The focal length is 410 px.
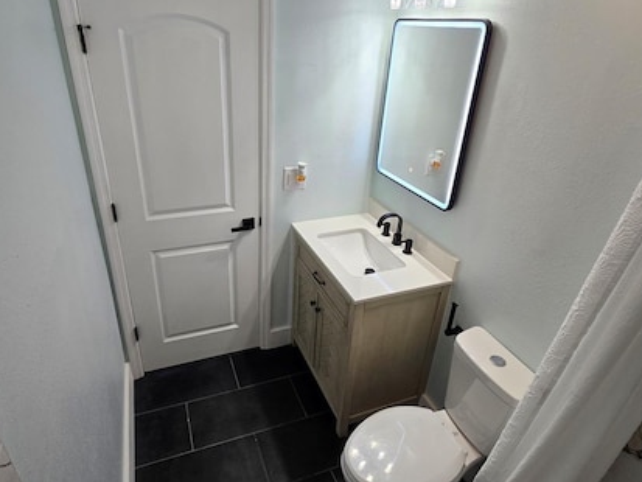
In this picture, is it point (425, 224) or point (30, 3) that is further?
point (425, 224)

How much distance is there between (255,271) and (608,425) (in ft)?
5.33

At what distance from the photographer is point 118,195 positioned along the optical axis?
5.85 feet

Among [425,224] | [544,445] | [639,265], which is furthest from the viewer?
[425,224]

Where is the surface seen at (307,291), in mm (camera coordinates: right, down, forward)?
(-81, 265, 2164)

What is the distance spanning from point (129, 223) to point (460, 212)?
1480mm

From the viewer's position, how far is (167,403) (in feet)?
6.90

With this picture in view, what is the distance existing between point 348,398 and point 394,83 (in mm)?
1487

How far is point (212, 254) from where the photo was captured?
211 cm

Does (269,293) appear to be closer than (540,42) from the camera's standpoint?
No

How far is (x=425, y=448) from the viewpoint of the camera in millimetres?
1527

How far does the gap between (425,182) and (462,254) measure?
349 mm

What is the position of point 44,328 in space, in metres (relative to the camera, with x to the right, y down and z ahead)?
(-0.55, 0.17, 0.77)

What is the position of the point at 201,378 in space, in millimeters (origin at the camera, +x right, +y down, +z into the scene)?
(-678, 770, 2265)

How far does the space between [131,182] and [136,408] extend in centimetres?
116

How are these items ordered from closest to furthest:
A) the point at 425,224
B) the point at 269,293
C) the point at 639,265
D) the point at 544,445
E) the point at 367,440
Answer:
the point at 639,265 → the point at 544,445 → the point at 367,440 → the point at 425,224 → the point at 269,293

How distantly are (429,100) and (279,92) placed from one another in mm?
668

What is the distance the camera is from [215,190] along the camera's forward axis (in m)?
1.96

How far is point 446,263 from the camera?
1.79 m

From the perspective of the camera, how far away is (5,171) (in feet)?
2.23

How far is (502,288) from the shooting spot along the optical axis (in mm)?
1550

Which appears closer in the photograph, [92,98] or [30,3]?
[30,3]

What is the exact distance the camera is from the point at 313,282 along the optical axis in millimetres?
2051
